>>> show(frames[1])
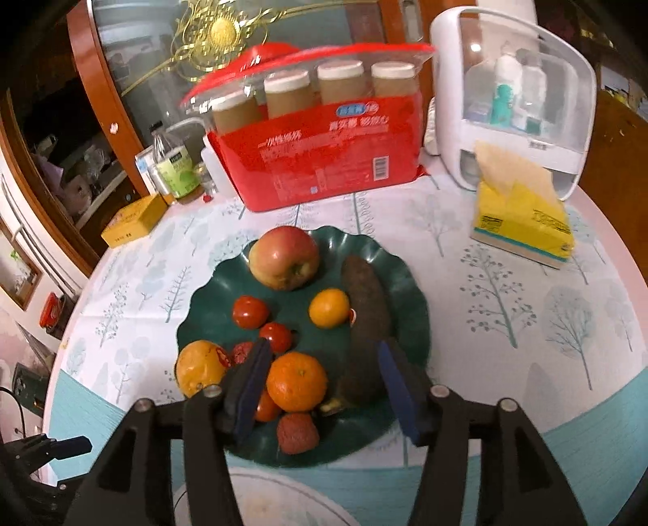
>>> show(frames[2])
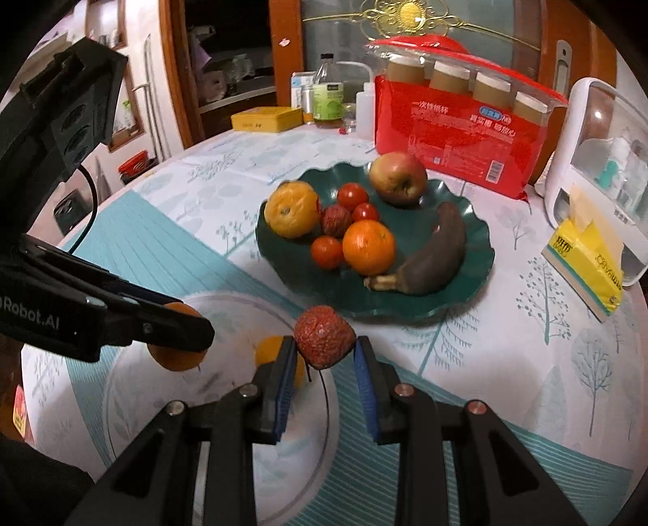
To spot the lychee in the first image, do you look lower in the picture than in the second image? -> yes
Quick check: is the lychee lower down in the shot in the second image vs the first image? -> no
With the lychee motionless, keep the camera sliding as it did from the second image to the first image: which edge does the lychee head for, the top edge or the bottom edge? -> the bottom edge
